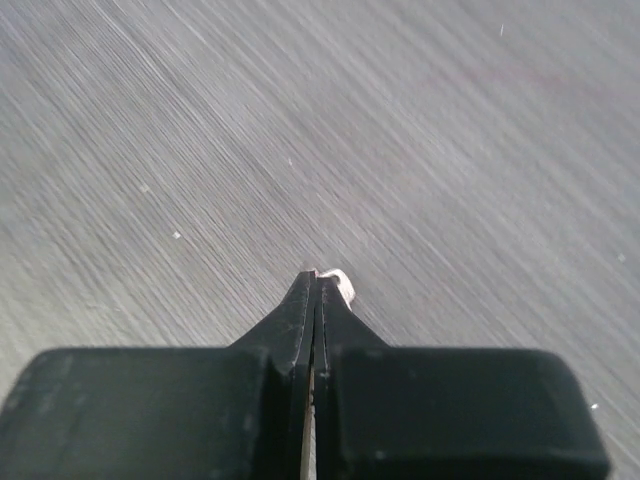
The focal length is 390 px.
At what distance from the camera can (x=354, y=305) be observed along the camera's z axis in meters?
0.216

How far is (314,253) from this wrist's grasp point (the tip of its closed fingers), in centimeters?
7.3

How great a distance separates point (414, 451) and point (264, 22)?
0.287 metres

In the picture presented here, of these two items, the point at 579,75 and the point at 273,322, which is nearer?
the point at 273,322

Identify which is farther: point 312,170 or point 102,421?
point 312,170

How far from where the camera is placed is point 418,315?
21.7 centimetres

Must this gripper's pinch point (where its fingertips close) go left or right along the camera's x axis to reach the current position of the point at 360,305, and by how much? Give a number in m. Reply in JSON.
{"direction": "right", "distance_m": 0.024}

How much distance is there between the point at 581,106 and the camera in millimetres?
265

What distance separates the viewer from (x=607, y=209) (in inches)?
9.66

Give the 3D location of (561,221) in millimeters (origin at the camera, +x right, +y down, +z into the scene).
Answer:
(148, -11, 240)

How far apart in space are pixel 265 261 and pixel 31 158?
147mm

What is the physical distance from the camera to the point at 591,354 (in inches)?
8.63

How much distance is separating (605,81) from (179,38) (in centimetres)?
29.4

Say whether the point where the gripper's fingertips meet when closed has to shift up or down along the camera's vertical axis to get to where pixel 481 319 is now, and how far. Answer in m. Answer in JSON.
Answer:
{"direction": "down", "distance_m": 0.027}

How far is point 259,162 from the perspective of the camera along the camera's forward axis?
0.767 ft

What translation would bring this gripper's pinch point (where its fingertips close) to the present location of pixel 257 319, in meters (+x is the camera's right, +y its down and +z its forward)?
(-0.031, 0.025, 0.060)

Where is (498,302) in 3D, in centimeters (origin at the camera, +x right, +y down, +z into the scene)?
(10.1, 3.6, 22.3)

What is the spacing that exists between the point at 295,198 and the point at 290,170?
1.8 cm

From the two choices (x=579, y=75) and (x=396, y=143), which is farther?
(x=579, y=75)

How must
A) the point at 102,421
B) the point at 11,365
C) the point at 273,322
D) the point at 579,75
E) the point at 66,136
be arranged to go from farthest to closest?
the point at 579,75
the point at 66,136
the point at 11,365
the point at 273,322
the point at 102,421

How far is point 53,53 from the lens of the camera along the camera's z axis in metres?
0.242

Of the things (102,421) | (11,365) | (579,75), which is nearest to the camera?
(102,421)

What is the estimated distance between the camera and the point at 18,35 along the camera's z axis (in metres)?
0.243

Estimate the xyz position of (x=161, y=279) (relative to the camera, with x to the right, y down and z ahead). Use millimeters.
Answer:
(-86, 22, 210)

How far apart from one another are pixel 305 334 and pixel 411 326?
13.9 cm

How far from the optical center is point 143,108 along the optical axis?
23.7 cm

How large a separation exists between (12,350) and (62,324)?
0.083 ft
